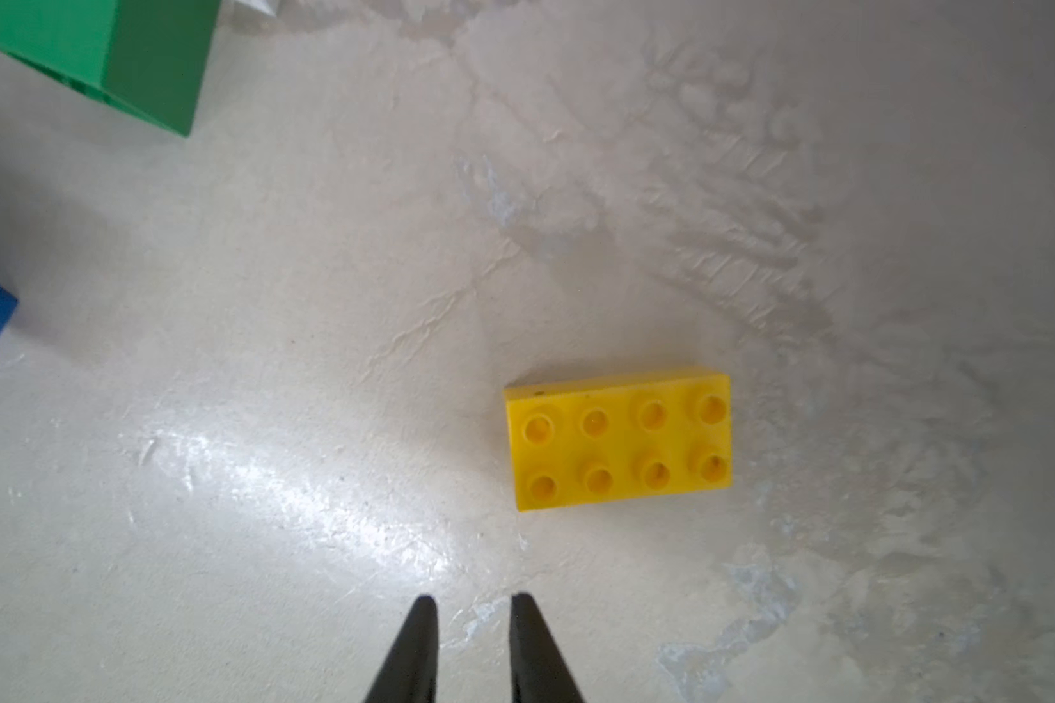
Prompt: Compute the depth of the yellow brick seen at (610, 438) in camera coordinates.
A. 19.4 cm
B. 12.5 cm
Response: B. 12.5 cm

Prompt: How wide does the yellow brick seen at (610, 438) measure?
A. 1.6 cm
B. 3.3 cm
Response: B. 3.3 cm

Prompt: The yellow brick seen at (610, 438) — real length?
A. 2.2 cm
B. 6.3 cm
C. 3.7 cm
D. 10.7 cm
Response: B. 6.3 cm

